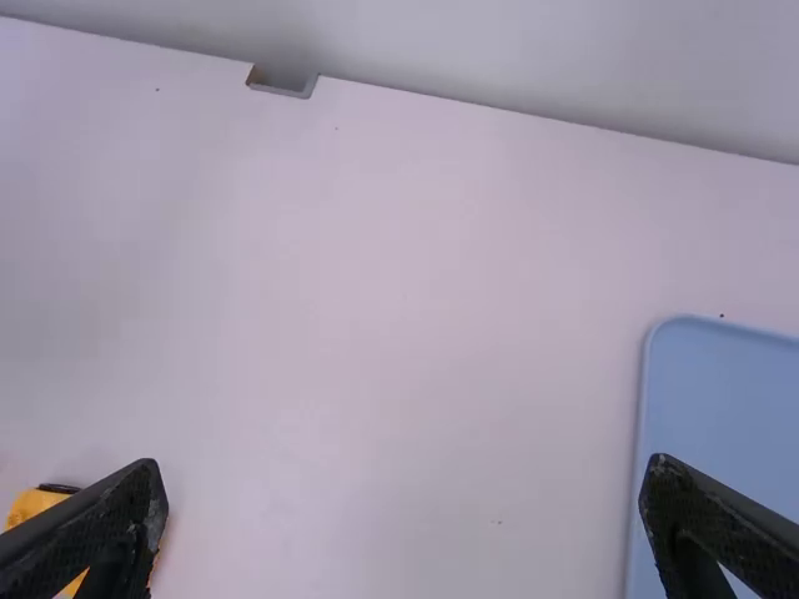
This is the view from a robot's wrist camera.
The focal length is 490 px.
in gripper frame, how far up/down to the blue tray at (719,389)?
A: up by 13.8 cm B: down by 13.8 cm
B
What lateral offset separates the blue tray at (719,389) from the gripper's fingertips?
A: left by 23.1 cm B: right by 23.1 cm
B
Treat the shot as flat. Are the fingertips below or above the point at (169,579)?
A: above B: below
A
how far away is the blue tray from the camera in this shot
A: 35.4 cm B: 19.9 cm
A
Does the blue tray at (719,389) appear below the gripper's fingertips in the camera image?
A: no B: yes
A
